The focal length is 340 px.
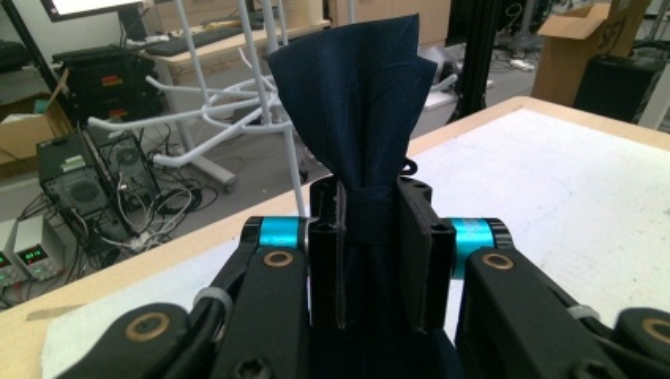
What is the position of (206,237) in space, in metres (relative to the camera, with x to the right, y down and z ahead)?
(-0.167, 0.062, 0.443)

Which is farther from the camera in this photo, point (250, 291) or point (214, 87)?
point (214, 87)

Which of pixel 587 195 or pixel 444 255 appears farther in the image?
pixel 587 195

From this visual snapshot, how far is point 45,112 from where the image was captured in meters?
1.846

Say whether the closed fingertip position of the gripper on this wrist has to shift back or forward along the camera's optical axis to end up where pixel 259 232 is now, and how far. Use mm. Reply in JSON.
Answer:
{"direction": "back", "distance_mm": 28}

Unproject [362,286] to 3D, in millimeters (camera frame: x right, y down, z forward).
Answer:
(8, 28, 99)

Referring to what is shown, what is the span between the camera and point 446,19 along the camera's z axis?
129.39 inches

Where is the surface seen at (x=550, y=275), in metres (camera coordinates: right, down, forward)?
(0.215, 0.086, 0.339)

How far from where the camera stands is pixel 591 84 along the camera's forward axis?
1868 millimetres

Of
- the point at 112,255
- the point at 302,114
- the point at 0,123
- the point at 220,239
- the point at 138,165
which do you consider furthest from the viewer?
the point at 0,123

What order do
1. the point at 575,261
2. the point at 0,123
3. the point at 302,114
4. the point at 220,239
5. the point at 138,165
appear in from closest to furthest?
the point at 302,114, the point at 575,261, the point at 220,239, the point at 138,165, the point at 0,123

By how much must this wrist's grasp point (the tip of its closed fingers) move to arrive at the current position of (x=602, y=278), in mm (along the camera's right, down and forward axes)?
(252, 80, 218)

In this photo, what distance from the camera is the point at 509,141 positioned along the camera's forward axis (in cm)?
56.5

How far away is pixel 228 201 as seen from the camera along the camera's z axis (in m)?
1.589

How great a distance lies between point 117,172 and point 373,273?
1627 millimetres

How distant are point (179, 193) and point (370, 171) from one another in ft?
5.568

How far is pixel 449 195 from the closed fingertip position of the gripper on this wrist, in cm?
37.2

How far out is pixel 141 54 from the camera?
128.4 cm

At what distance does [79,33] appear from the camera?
91.38 inches

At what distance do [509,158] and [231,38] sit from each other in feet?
4.186

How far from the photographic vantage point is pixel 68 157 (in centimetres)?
126.1

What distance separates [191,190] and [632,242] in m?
1.633

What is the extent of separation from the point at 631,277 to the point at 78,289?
58.6 cm

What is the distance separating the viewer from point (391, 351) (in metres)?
0.094

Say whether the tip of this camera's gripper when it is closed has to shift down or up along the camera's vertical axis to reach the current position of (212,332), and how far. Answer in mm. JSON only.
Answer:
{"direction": "down", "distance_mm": 17}

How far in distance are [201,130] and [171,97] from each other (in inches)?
24.61

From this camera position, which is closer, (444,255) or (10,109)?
(444,255)
